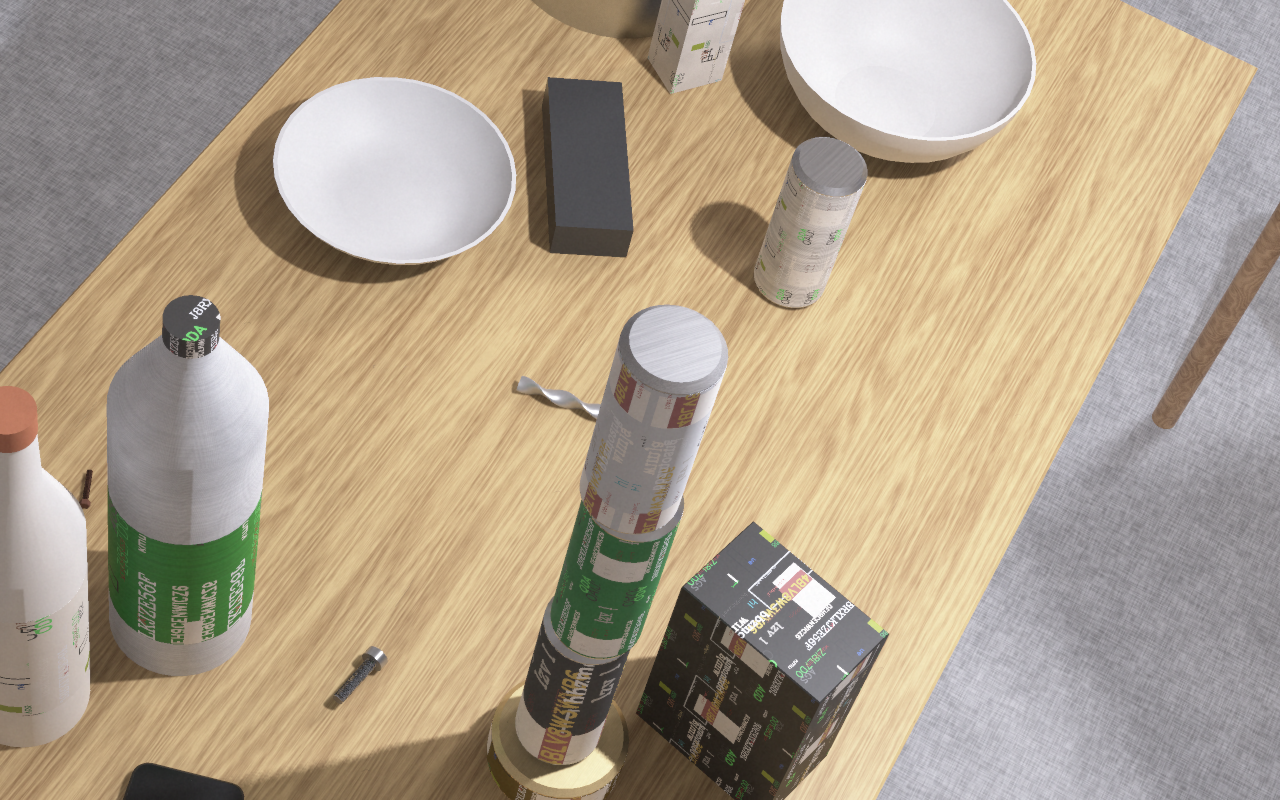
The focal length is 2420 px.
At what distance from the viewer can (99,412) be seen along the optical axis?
1593mm

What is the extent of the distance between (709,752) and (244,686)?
291 millimetres

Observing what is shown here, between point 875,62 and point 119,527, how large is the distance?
781 mm

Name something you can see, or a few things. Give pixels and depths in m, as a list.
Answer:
- bolt [86,490]: 1.552 m
- box [758,668]: 1.400 m

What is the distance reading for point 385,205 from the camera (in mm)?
1730

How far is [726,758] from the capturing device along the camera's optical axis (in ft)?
4.875

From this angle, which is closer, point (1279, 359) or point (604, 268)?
point (604, 268)

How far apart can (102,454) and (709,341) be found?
0.571 meters

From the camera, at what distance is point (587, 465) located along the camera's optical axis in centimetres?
123.1

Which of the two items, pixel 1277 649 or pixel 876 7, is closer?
pixel 876 7

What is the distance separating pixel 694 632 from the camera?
1425mm

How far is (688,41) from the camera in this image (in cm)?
180.1

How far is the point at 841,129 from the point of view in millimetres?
1779

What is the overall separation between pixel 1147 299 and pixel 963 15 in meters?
1.000

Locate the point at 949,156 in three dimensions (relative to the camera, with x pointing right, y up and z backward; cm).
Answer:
(23.0, 18.1, -179.7)

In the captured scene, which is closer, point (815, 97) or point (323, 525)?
point (323, 525)

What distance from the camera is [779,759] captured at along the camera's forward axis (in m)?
1.443

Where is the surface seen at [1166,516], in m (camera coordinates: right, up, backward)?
(0.574, -0.127, -2.634)
